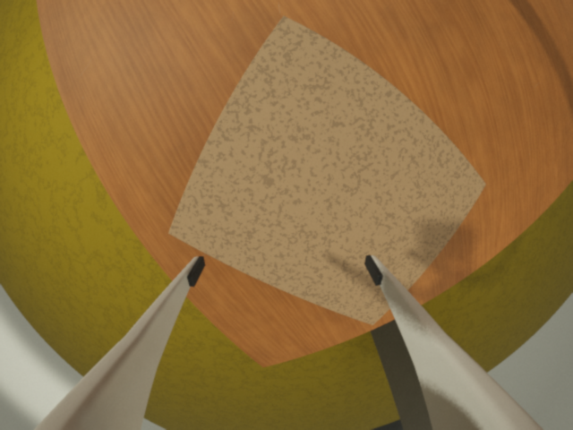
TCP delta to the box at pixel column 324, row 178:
3.1 centimetres right, then 1.8 centimetres up, then 8.9 centimetres forward.
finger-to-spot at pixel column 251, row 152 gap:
9.9 centimetres.
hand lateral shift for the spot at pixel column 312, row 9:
2.4 centimetres right.
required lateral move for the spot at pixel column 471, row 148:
Right.
